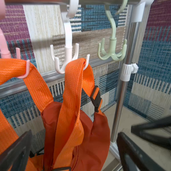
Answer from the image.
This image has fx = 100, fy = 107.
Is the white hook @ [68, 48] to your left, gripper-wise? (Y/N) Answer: Y
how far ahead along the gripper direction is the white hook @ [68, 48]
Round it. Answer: 0.12 m
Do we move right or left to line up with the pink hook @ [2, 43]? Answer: Left
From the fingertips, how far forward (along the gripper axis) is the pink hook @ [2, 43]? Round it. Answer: 0.07 m
